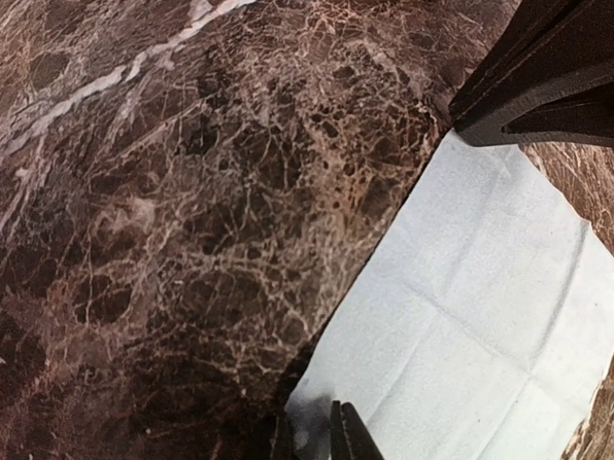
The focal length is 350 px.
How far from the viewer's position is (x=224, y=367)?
0.309ft

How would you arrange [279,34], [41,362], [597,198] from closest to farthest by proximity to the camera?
[41,362] → [279,34] → [597,198]

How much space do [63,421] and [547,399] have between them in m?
0.181

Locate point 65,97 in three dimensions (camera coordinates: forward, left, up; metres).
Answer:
(0.094, 0.081, 0.045)

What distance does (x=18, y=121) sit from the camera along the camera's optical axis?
0.293ft

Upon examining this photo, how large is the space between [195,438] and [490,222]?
0.122 metres

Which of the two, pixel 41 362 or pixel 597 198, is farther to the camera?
pixel 597 198

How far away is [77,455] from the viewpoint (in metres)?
0.081

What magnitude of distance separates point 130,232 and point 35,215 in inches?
1.37

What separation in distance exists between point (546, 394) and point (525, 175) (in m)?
0.091

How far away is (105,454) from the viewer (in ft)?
0.273

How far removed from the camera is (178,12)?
0.104 meters

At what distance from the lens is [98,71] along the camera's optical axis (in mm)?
97

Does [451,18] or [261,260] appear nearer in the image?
[261,260]

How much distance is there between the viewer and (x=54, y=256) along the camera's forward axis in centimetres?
8.8

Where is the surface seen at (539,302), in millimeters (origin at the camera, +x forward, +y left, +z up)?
(116, -91, -28)

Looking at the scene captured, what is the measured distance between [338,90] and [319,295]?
6.6cm

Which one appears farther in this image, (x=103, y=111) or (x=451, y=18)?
(x=451, y=18)

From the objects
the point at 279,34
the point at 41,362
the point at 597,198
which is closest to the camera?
the point at 41,362

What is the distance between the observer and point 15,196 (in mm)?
87

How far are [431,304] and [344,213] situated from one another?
41mm

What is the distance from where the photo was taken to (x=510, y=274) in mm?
115

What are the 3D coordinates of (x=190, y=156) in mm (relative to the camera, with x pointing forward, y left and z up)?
(99, 35, 22)
